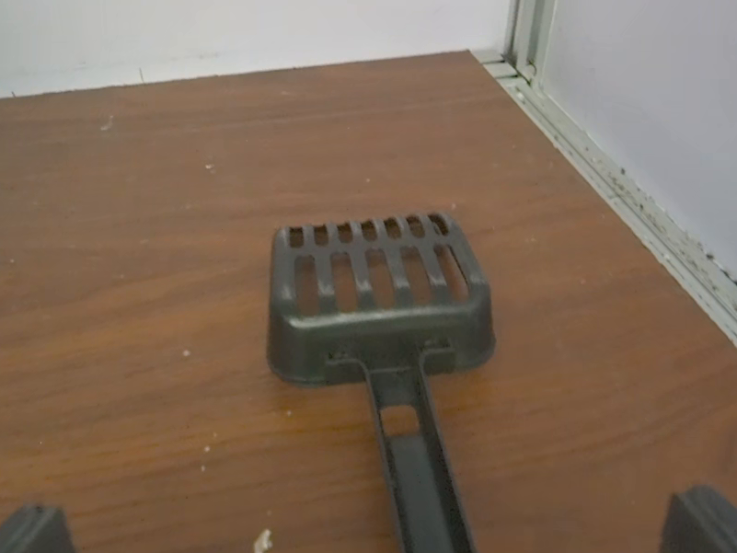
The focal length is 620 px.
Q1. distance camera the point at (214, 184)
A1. about 38.7 cm

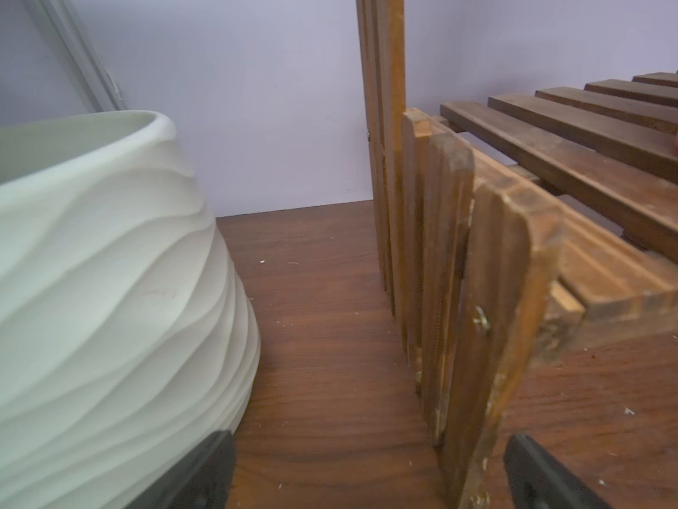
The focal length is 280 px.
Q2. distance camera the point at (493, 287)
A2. about 7.5 cm

